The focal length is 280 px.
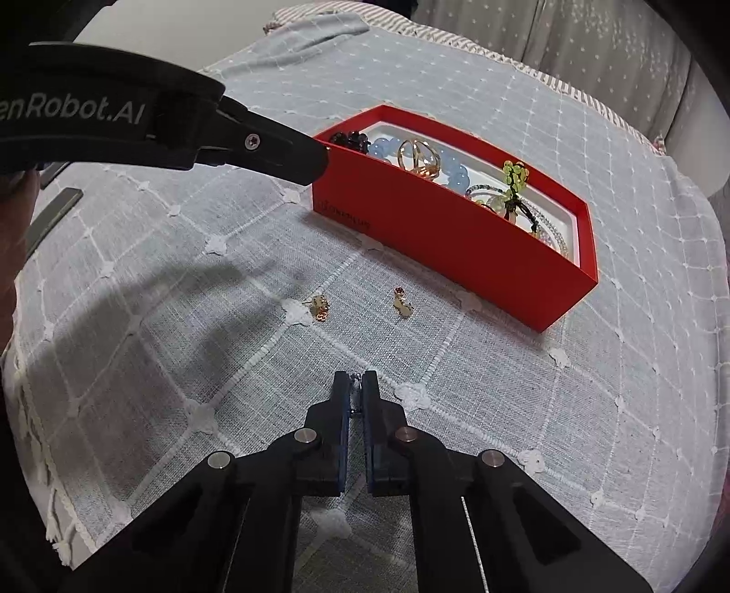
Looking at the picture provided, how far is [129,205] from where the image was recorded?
17.6cm

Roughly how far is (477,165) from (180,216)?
22.5cm

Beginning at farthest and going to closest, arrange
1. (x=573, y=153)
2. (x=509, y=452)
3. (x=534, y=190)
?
(x=573, y=153) > (x=534, y=190) > (x=509, y=452)

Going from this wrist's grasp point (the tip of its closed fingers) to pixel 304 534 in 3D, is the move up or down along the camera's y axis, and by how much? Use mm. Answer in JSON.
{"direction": "down", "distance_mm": 55}

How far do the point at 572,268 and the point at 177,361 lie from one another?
0.203m

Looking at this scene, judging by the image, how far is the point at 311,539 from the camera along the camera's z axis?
0.084 meters

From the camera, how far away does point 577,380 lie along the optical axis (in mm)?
133

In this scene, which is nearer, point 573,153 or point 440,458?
point 440,458

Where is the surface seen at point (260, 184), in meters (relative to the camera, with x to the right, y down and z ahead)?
(-0.076, -0.098, 0.196)

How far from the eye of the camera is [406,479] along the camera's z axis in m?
0.065

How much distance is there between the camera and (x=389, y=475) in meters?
0.066

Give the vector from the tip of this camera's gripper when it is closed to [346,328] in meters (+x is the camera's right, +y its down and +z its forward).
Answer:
(-0.007, -0.027, 0.012)

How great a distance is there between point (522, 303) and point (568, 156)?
19.97 inches

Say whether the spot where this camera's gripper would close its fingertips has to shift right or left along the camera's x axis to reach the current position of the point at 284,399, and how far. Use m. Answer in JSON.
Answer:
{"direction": "left", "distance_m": 0.034}

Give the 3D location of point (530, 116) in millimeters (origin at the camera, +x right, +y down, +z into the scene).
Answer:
(398, -445, 436)

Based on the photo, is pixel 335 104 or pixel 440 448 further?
pixel 335 104

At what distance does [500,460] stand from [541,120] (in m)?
0.711

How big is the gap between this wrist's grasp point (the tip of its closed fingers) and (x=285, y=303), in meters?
0.057

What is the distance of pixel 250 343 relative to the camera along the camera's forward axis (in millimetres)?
129

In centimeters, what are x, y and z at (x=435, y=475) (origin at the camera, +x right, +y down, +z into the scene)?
(2.0, 4.2, 6.0)

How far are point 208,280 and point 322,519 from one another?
0.444 feet

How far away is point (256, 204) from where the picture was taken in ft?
0.601

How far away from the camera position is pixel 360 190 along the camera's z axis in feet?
0.511

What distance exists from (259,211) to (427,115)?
0.314 m

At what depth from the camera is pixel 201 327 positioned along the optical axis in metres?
0.128

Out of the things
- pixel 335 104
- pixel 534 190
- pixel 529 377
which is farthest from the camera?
pixel 335 104

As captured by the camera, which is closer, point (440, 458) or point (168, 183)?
point (440, 458)
